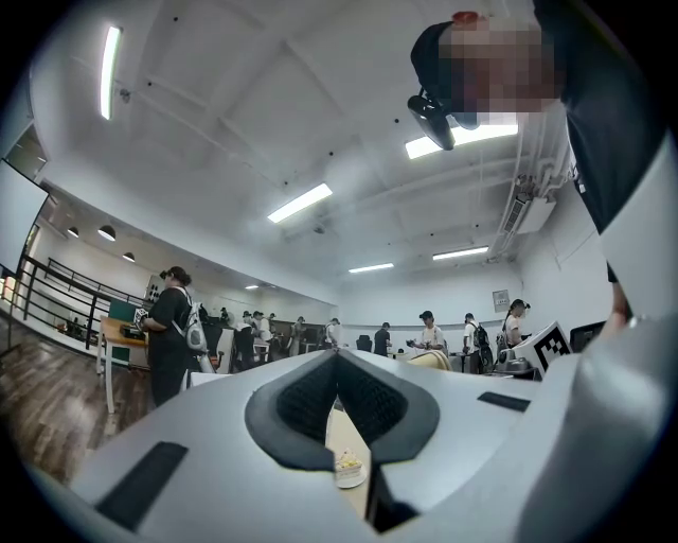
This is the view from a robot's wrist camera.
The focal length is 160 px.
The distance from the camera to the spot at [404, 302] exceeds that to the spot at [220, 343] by 2.25 meters.
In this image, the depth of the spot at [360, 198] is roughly 2.92 meters.
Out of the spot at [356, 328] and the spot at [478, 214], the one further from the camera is the spot at [356, 328].
